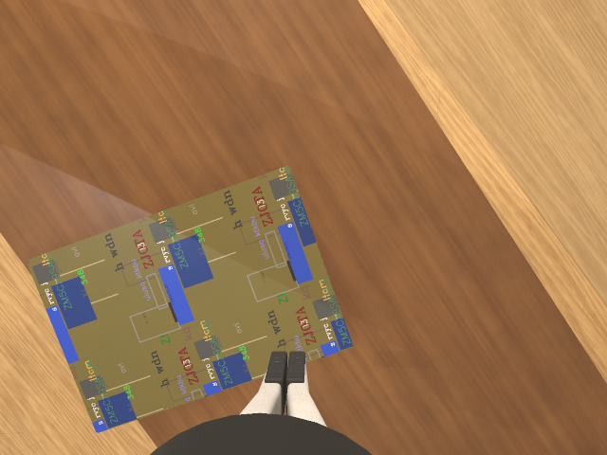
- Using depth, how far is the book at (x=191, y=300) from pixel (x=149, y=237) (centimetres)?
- around 5.1 centimetres
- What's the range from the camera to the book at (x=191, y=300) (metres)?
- around 0.263 metres
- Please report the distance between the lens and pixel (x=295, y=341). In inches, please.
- around 10.4 inches
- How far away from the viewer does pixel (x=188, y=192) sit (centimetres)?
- around 26.7 centimetres
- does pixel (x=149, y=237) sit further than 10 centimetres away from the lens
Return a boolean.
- true
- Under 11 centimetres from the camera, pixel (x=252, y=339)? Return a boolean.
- false
